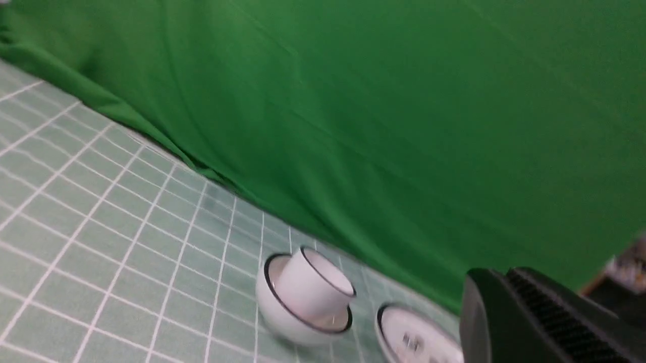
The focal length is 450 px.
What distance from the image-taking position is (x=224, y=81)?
0.605 m

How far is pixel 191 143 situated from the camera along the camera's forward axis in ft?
2.088

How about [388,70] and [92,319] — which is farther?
[388,70]

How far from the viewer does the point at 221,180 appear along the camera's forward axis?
0.662 meters

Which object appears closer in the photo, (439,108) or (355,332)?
(355,332)

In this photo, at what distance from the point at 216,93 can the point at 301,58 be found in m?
0.122

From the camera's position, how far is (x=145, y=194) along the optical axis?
0.533 metres

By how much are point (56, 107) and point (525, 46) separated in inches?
23.46

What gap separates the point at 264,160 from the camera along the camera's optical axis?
2.162 feet

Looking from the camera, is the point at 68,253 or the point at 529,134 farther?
the point at 529,134

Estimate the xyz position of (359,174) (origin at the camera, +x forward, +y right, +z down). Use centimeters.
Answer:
(69.2, 5.2, -1.9)

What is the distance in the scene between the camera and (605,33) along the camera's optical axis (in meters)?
0.595

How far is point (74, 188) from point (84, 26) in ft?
0.751

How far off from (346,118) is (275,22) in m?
0.160

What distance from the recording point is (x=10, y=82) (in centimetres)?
53.3

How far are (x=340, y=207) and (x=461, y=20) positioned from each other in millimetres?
314

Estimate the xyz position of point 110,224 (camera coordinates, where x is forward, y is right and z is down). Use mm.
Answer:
(456, -213, 37)

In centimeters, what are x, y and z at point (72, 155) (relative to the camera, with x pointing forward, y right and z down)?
(50.5, -27.8, -3.6)

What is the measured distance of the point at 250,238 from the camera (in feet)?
1.965

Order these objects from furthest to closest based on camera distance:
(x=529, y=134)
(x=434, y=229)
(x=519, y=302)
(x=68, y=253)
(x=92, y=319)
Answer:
(x=434, y=229), (x=529, y=134), (x=68, y=253), (x=92, y=319), (x=519, y=302)

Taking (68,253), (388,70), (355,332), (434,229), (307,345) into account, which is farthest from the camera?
(434,229)

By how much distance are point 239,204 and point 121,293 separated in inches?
10.85

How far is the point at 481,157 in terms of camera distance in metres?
0.689
